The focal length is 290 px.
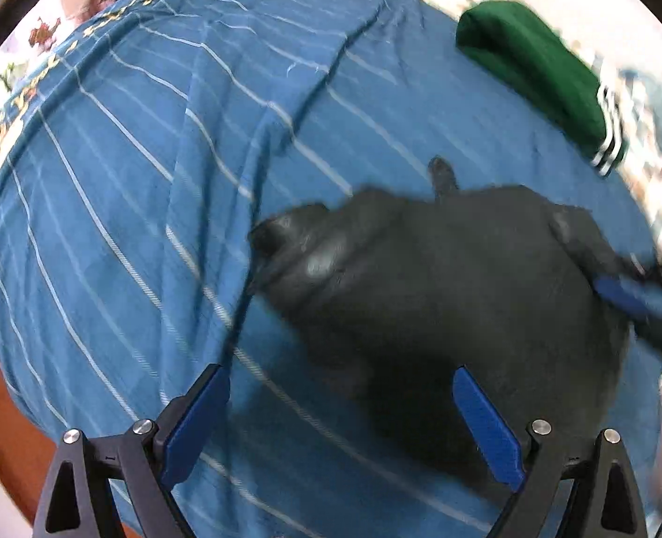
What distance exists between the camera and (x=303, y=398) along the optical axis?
163 millimetres

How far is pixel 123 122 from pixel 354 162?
235 millimetres

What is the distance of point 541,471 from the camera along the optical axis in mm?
42

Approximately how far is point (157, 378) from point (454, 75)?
0.44 m

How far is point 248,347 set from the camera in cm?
17.1

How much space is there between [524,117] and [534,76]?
0.236 ft

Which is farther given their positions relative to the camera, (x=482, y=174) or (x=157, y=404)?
(x=482, y=174)

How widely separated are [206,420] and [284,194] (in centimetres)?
16.2

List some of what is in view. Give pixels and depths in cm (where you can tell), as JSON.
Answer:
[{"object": "folded green garment", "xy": [535, 82], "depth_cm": 26.5}, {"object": "black leather jacket", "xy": [455, 303]}, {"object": "blue striped bedspread", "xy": [159, 162], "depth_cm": 19.6}]

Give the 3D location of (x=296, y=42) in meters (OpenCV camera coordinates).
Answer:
(-0.041, -0.261, 0.253)

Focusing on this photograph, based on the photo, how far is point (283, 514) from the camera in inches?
5.16

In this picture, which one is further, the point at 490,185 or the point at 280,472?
the point at 490,185

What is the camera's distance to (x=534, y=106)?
0.30 metres

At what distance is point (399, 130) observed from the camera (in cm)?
23.7

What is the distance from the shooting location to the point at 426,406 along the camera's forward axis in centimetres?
15.6

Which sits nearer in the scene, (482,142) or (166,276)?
(166,276)

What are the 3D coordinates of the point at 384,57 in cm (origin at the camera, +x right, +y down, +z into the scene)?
(5.9, -25.0, 26.7)

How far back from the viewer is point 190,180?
7.51 inches
